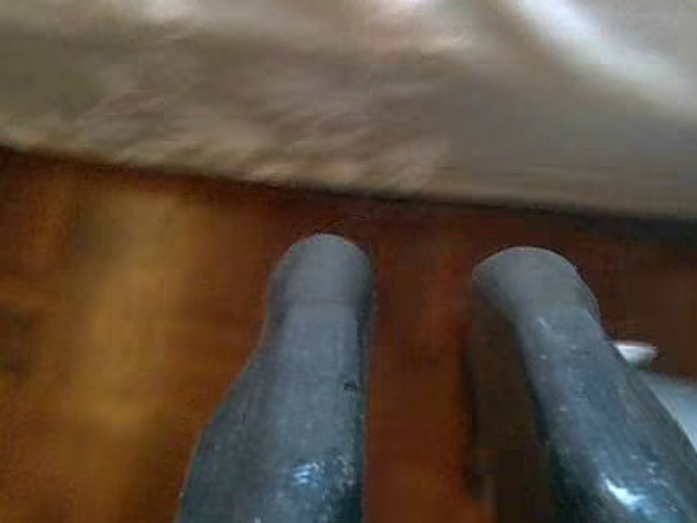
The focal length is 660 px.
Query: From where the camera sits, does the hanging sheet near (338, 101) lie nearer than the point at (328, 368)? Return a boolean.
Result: False
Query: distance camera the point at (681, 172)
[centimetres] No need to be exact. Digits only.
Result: 31
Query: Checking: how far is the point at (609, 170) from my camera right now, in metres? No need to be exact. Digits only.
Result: 0.32
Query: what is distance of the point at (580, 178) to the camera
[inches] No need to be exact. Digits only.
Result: 13
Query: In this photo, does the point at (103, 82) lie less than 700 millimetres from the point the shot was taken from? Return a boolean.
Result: True
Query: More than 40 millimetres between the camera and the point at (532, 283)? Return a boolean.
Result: True
